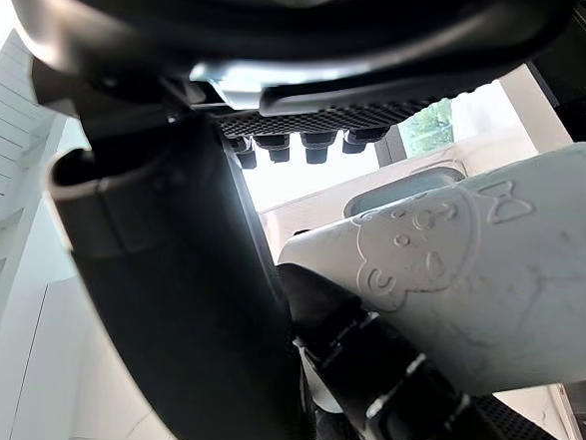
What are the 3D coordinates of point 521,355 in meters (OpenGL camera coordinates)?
(0.063, -0.038, -0.084)

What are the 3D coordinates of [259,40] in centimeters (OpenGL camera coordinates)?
(-0.5, 2.8, -4.7)

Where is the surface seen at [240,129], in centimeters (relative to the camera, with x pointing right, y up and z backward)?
(-1.6, 2.7, -8.9)

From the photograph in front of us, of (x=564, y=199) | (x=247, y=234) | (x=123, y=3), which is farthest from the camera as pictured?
(x=564, y=199)

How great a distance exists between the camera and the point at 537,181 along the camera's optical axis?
0.294 ft

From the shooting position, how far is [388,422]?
71 mm

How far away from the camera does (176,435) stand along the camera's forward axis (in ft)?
0.212

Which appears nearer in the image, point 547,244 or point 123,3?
point 123,3

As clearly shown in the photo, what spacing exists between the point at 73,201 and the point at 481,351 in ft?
0.347

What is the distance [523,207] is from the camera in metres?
0.088

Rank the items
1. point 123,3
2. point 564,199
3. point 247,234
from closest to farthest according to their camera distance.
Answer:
point 123,3 → point 247,234 → point 564,199

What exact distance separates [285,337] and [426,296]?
4.7 centimetres

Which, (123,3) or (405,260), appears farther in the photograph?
(405,260)

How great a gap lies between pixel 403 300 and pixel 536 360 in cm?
3.7

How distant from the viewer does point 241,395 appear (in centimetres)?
6.5

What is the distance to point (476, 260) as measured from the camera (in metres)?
0.089

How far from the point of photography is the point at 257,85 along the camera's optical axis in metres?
0.057

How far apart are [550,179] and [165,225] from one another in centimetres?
10.5

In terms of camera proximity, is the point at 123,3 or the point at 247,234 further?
the point at 247,234

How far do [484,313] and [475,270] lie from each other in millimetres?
12

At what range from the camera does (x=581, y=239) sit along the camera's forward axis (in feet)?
0.262

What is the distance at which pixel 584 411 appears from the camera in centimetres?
58.9

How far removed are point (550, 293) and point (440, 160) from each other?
111.5 cm
